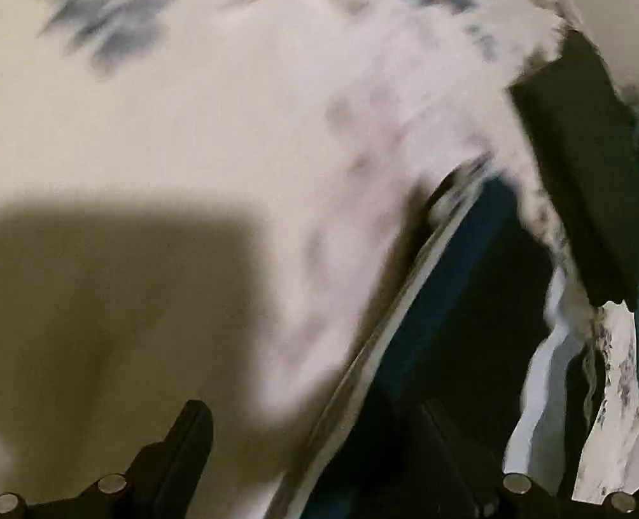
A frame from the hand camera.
Which is nearer to us in this shot, the spot at [143, 114] or the spot at [356, 160]?
a) the spot at [356, 160]
b) the spot at [143, 114]
b
Which one is more in the foreground, the spot at [373, 81] or the spot at [7, 426]?
a) the spot at [7, 426]
b) the spot at [373, 81]
a
The spot at [105, 313] and the spot at [572, 66]: which one is nearer to the camera?
a) the spot at [572, 66]
b) the spot at [105, 313]
b
